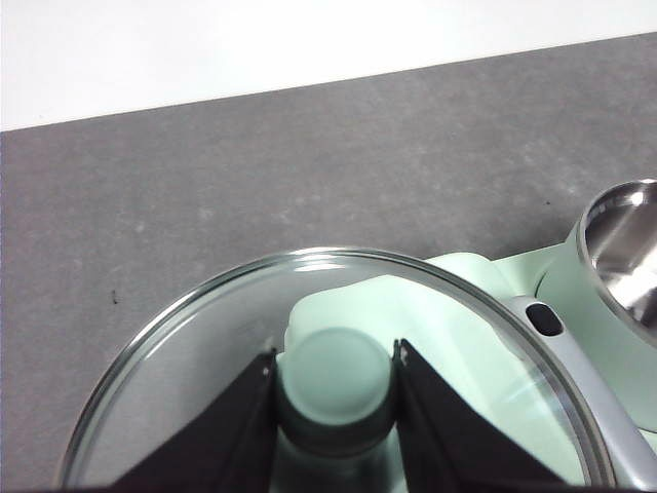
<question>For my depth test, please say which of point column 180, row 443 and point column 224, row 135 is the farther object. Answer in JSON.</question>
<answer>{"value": "point column 224, row 135"}</answer>
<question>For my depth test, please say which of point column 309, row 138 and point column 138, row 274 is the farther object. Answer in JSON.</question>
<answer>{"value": "point column 309, row 138"}</answer>
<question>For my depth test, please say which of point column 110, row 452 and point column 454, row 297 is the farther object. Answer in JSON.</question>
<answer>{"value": "point column 454, row 297"}</answer>
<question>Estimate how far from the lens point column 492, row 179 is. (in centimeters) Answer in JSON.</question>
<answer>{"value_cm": 53.9}</answer>
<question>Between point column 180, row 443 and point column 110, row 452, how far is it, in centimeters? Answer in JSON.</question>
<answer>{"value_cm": 8.7}</answer>
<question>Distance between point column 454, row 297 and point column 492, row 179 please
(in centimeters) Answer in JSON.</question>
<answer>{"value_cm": 39.5}</answer>
